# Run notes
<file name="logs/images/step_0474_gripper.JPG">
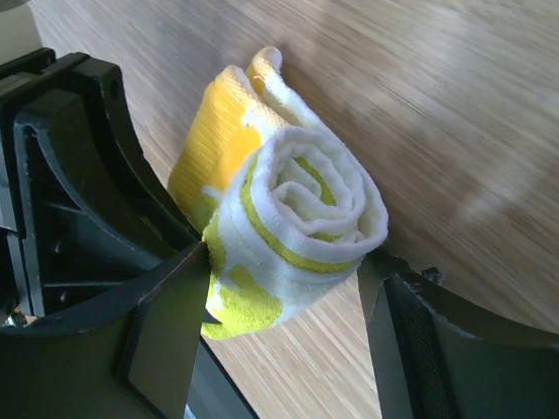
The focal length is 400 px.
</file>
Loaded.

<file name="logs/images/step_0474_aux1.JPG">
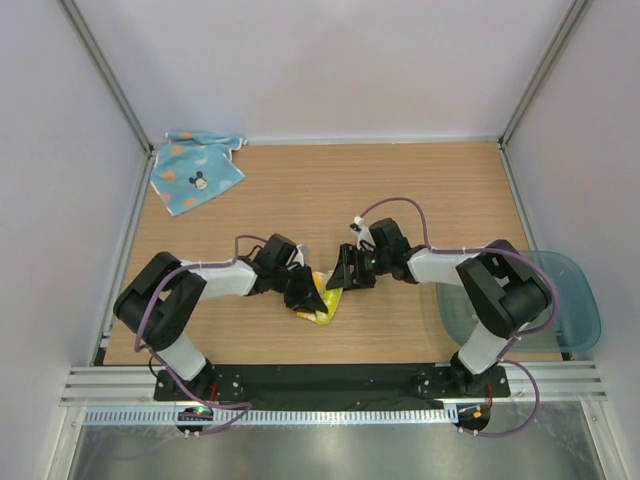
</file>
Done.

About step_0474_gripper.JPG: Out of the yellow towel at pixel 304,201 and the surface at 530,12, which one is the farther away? yellow towel at pixel 304,201
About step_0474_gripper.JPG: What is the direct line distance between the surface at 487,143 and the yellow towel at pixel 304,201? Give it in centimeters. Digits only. 5.4
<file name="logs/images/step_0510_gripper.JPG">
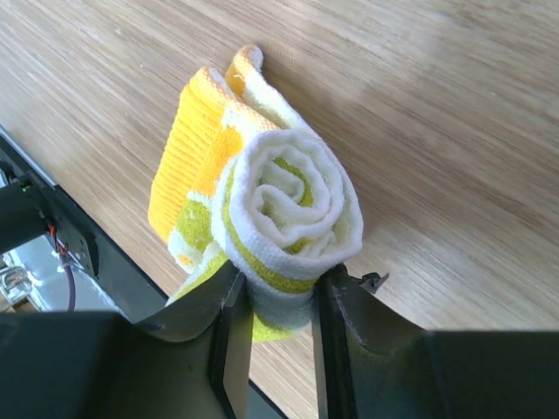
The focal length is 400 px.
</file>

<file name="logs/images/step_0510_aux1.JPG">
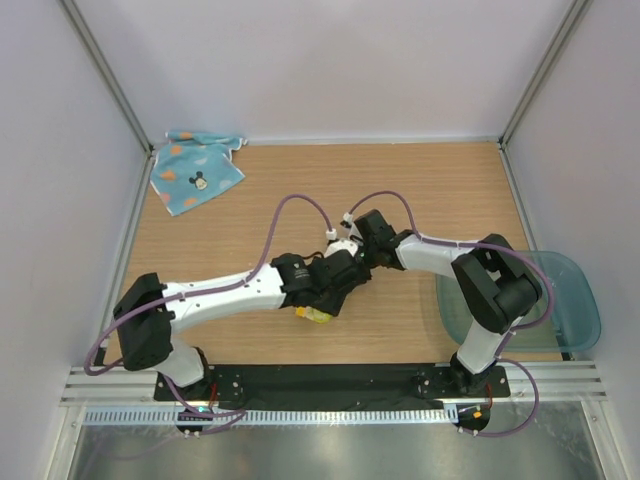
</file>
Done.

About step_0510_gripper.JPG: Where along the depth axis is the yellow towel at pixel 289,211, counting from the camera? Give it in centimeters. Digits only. 11.3
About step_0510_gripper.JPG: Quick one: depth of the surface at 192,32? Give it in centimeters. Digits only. 16.5
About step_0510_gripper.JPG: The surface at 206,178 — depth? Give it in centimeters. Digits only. 16.8
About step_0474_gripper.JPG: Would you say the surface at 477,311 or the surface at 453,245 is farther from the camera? surface at 453,245
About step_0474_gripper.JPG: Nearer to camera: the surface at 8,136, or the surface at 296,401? surface at 8,136
